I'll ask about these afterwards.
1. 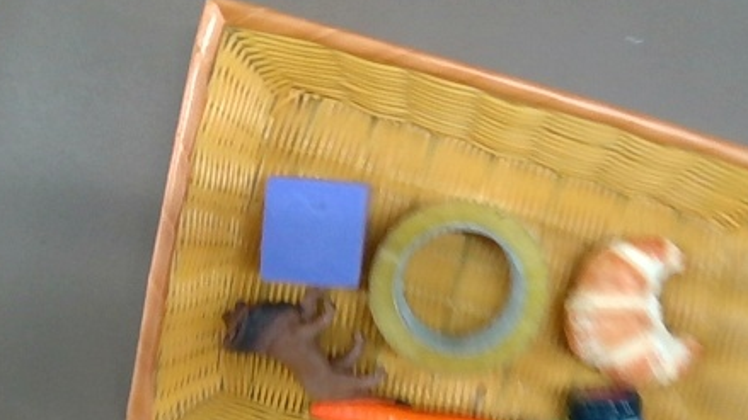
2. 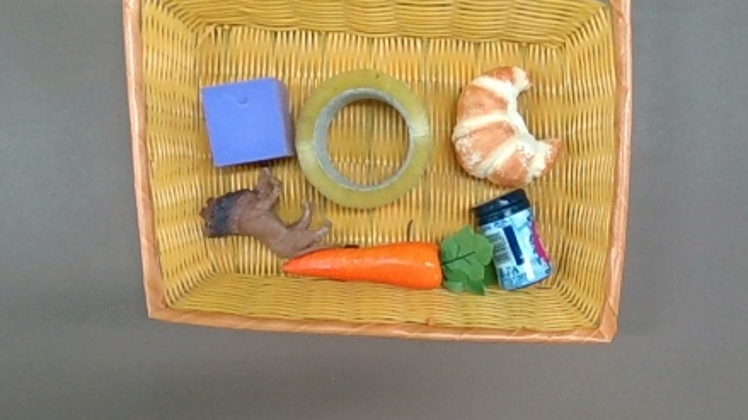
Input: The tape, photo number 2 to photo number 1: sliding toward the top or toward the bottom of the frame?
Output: toward the bottom
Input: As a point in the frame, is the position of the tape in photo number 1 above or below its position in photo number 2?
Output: below
